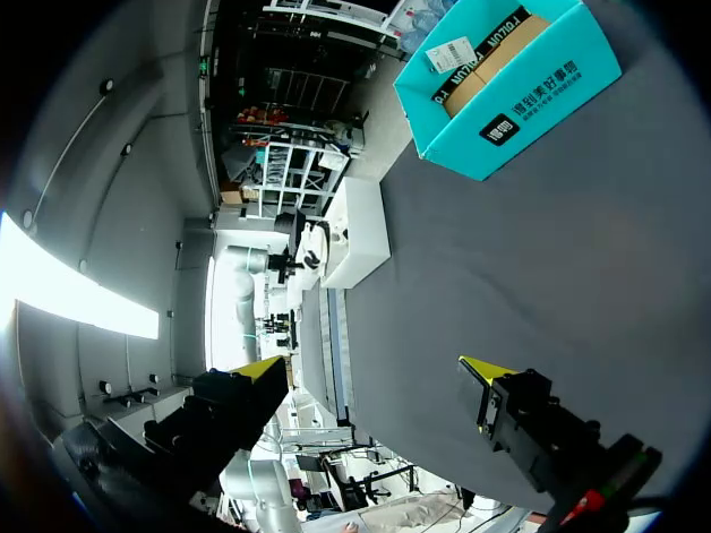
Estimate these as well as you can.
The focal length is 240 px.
Relative to the camera, the surface at (x=541, y=119) sits at a depth of 0.2 m.
The distance separating the surface at (x=434, y=200) and the surface at (x=215, y=191) is roughly 5.4 m.
Out of the surface at (x=434, y=200) and the surface at (x=191, y=350), the one further from the camera is the surface at (x=191, y=350).
